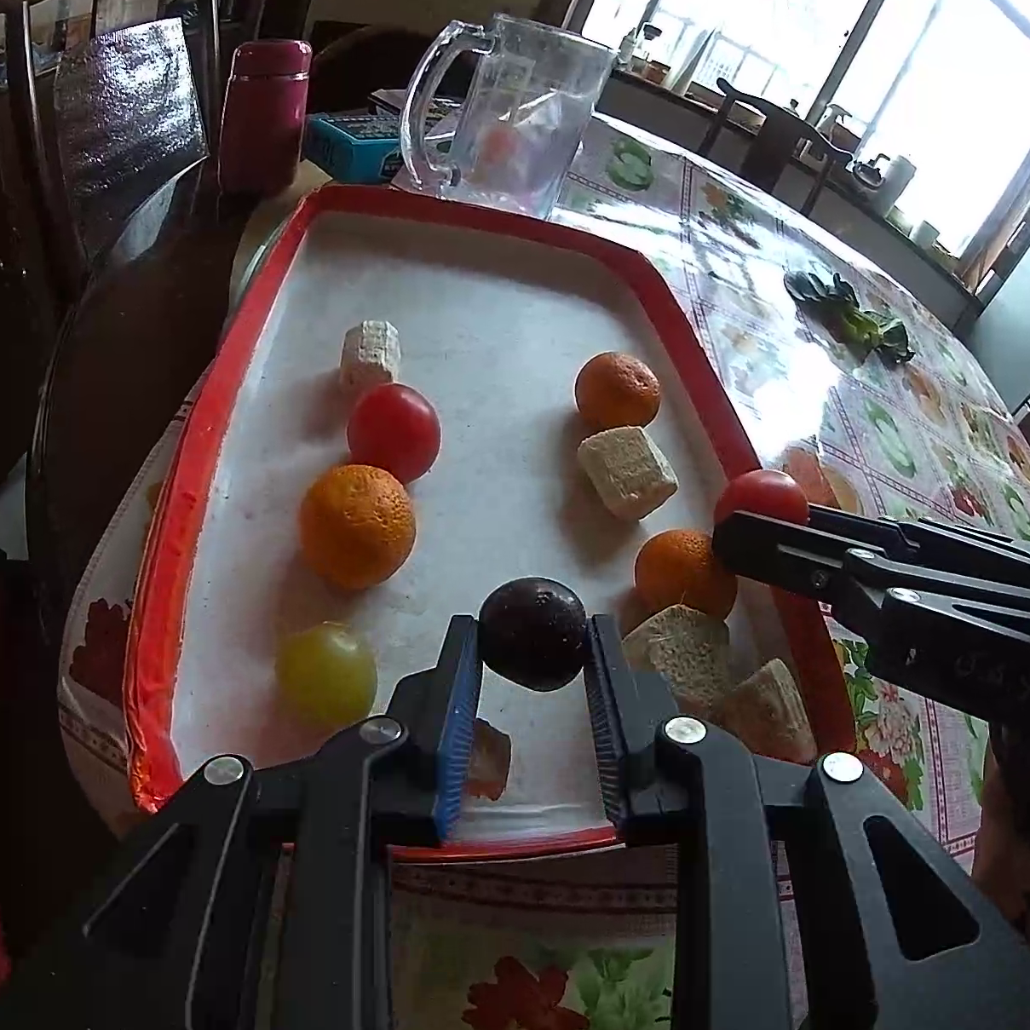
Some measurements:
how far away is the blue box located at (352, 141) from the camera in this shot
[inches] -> Approximately 11.4 in
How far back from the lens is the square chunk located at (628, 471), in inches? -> Approximately 7.2 in
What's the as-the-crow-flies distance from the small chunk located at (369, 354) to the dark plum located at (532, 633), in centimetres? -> Approximately 11.9 cm
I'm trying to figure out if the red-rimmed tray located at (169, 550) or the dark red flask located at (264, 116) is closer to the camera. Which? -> The red-rimmed tray
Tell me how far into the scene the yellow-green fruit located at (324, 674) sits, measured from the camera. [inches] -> Approximately 4.3 in
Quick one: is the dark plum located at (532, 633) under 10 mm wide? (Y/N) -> N
